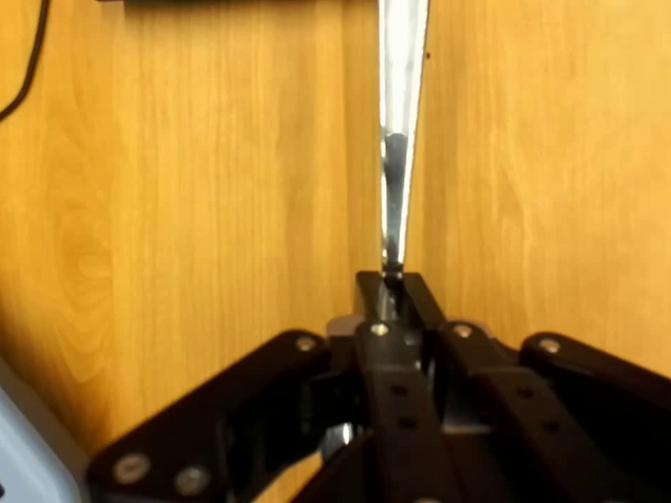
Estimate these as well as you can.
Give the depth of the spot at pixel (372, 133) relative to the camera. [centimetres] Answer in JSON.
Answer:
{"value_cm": 20.8}
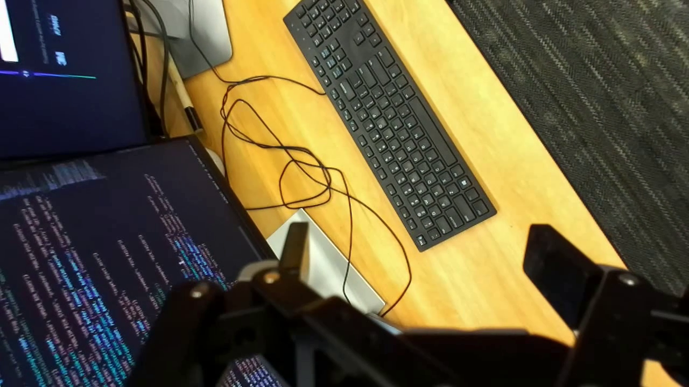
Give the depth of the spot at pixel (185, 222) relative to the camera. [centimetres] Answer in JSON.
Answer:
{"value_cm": 55.6}
